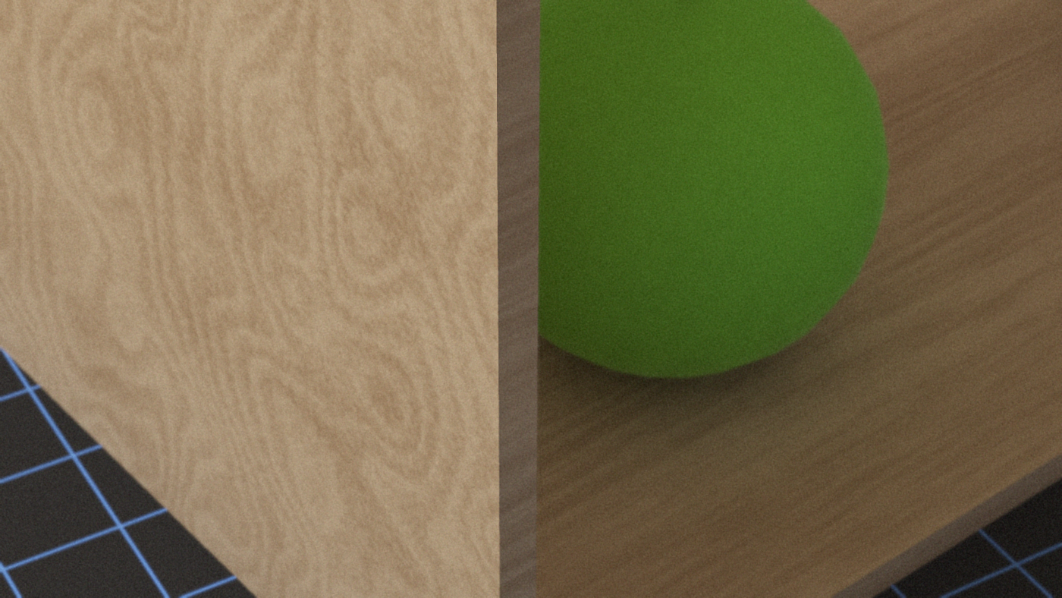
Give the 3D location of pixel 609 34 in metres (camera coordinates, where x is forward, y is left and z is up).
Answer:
(0.417, -0.013, 0.045)

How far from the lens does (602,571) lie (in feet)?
1.357

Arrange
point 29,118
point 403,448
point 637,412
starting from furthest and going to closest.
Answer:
point 637,412 → point 29,118 → point 403,448

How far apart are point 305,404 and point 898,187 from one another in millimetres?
174

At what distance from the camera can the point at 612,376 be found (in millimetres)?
454

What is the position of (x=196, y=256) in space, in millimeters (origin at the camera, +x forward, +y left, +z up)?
(382, 52, 7)

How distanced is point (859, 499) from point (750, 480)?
0.019 metres

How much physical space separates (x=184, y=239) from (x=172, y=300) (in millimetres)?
17

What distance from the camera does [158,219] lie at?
0.388 metres

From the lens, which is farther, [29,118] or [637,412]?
[637,412]

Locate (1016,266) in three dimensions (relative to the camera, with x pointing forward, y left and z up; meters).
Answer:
(0.481, -0.095, 0.006)

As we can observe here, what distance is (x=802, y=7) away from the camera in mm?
431

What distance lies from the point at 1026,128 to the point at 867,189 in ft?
0.347

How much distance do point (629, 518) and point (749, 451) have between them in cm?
2.8

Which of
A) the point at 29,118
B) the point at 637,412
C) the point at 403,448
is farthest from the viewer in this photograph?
the point at 637,412

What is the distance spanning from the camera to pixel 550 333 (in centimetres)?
43.4

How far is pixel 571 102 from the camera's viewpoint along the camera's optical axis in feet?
1.355

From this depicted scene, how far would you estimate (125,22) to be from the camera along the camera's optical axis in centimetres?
36.9

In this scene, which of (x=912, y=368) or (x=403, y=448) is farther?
(x=912, y=368)

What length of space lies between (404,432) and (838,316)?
0.142 m

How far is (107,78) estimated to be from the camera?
38.3 cm

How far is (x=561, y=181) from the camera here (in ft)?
1.353
